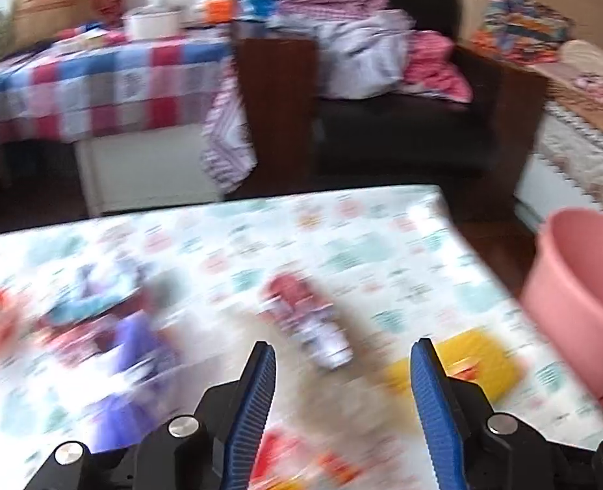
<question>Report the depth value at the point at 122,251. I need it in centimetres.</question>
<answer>Approximately 31.6 centimetres</answer>
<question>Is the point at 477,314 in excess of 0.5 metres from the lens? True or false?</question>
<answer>False</answer>
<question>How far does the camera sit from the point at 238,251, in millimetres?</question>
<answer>Approximately 333 millimetres</answer>
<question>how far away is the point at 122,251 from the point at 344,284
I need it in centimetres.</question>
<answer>Approximately 18.7 centimetres</answer>
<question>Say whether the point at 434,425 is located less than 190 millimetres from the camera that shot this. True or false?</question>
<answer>True</answer>
